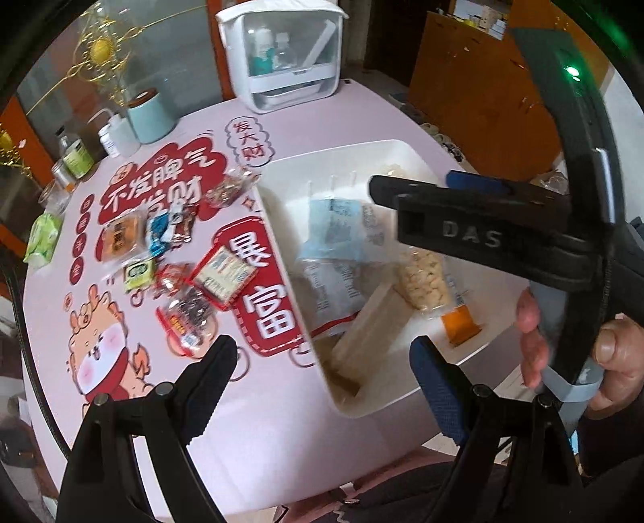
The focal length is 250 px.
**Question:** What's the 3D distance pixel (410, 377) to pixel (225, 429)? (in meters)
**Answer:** 0.241m

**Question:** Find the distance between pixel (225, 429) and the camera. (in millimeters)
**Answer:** 247mm

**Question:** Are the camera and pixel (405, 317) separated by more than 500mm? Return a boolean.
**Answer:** false

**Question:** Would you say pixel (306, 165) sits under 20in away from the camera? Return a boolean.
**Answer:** true

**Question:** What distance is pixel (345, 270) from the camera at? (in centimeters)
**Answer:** 28.4cm

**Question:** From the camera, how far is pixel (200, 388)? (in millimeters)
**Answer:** 77mm

